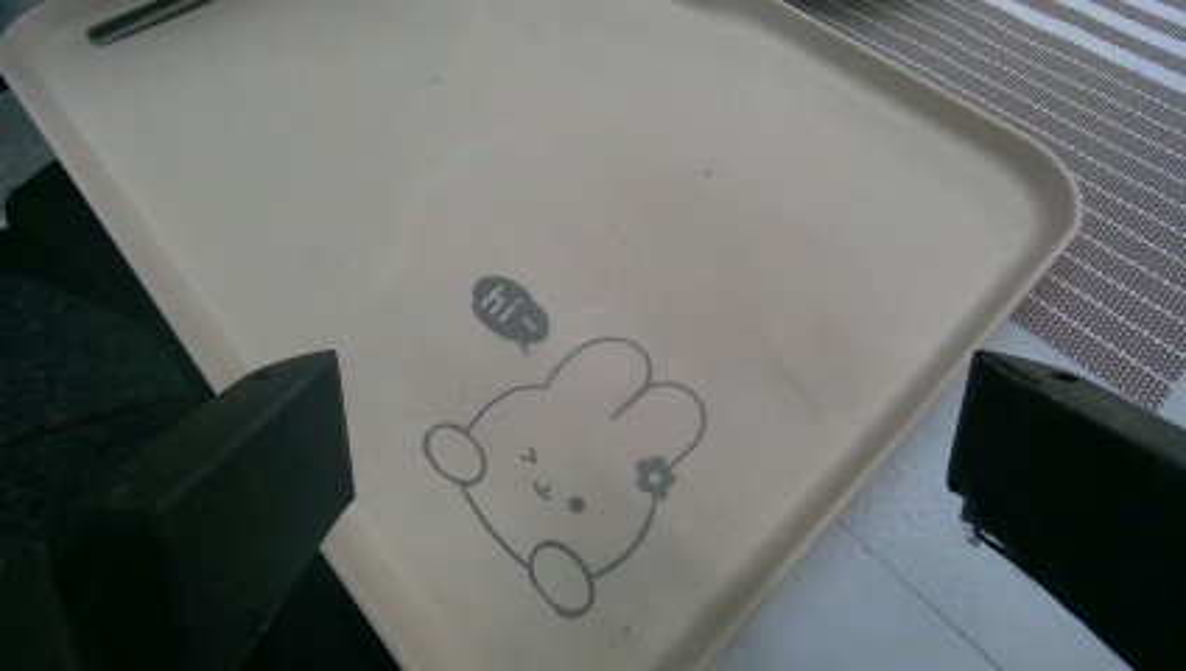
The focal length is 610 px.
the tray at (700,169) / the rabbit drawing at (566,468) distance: 4.9 in.
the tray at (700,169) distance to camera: 9.1 in.
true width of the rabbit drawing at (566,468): 2.8 in.
